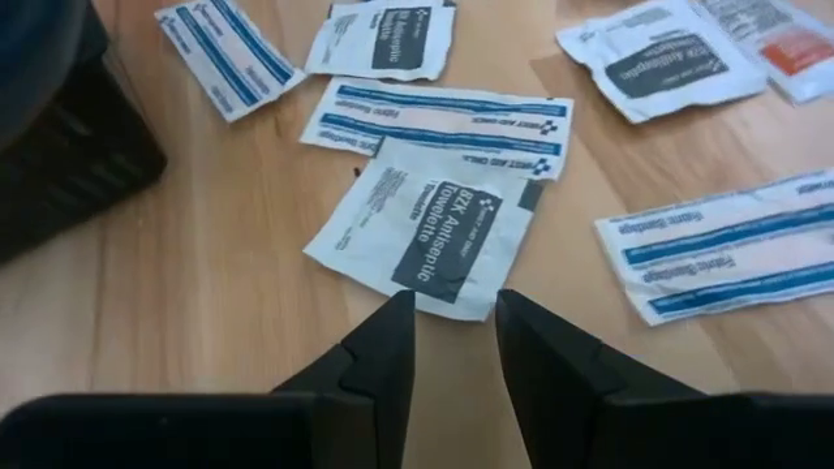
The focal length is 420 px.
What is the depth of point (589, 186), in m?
0.133
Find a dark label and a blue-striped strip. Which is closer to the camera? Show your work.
Dark label: pixel (433, 269), depth ~ 12.5 cm
Blue-striped strip: pixel (215, 54), depth ~ 18.2 cm
Compare the depths: 12.5 < 18.2
Closer to the camera: dark label
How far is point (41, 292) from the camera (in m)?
0.137
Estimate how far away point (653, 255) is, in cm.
12.0
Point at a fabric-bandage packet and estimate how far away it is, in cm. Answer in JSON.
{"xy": [722, 253], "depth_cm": 11.8}
